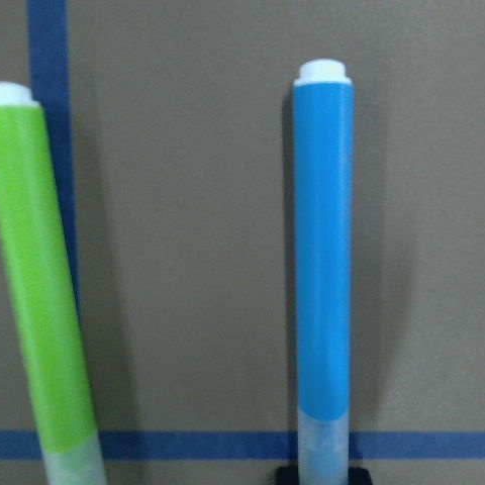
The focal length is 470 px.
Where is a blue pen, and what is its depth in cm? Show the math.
Pixel: (323, 253)
Opposite edges: (295, 272), (350, 272)
Size in pixels = 350 - 295 = 55 px
Real size ≈ 1.5 cm
Distance = focal length * real size / size in pixels = 470 * 1.5 / 55 = 12.8 cm
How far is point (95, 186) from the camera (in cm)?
13.1
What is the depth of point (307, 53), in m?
0.129
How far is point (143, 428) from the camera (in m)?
0.145
